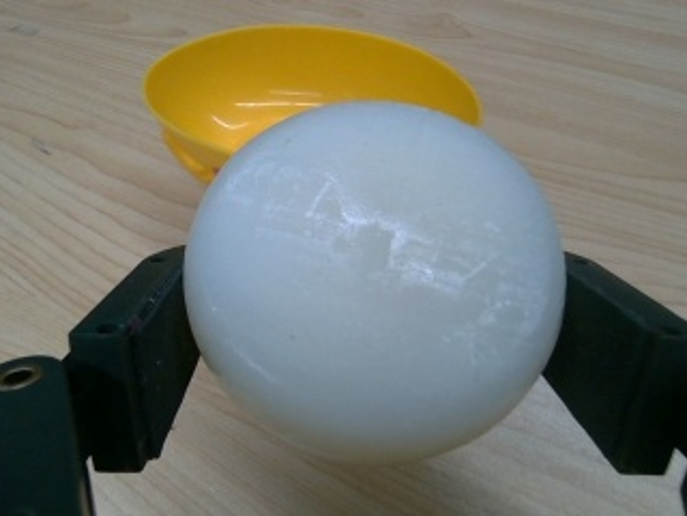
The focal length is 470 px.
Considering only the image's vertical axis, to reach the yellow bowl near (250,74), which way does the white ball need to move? Up.
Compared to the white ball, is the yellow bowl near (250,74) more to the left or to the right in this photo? Left.
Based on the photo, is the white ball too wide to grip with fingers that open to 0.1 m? No.
